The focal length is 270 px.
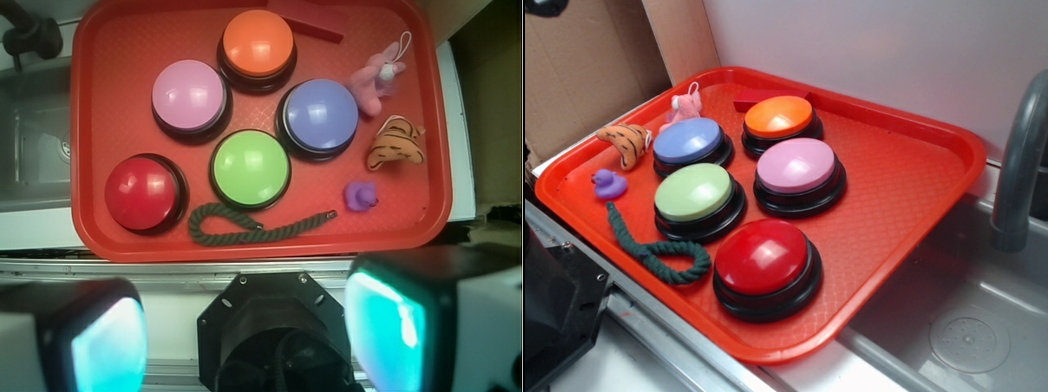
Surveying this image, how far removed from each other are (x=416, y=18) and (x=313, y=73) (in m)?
0.142

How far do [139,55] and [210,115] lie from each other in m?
0.121

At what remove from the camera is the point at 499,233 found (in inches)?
11.13

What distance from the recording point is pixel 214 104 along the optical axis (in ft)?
0.875

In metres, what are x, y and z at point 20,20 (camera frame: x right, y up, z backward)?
(-0.249, 0.197, -0.256)

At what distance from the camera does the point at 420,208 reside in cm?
29.6

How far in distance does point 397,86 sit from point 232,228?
24.4 centimetres

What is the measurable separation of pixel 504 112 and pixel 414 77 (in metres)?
0.106

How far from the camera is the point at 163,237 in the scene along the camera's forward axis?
290mm

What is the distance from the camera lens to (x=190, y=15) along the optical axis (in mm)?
299

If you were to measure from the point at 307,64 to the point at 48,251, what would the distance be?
0.358 metres

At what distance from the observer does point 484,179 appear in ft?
0.968

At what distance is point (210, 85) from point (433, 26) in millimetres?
264

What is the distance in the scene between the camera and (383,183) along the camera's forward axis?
0.970 ft

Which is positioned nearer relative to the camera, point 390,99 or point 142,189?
point 142,189

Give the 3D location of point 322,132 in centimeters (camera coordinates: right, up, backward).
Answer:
(7.3, 6.6, -26.3)

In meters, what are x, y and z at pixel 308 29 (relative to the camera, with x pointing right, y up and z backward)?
(0.067, 0.190, -0.292)

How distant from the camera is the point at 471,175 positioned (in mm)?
303

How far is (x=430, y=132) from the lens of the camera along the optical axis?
292 mm
